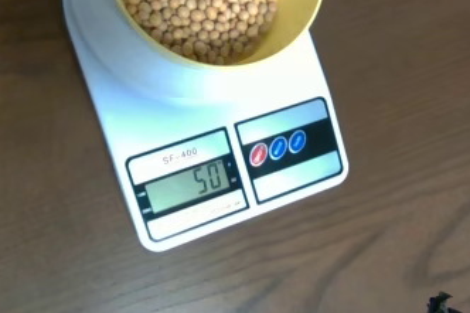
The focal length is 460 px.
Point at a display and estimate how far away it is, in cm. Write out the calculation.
Pixel: (201, 180)
Edges: (149, 199), (226, 172)
Span in pixels = √((226 - 149)² + (199 - 172)²) = 82 px
Real span ≈ 5.1 cm
Depth = focal length · real span / span in pixels = 460 · 5.1 / 82 = 28.6 cm
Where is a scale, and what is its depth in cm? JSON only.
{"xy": [224, 140], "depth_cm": 29.4}
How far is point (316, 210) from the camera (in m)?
0.328
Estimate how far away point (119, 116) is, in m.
0.277
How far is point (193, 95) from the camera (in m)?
0.261
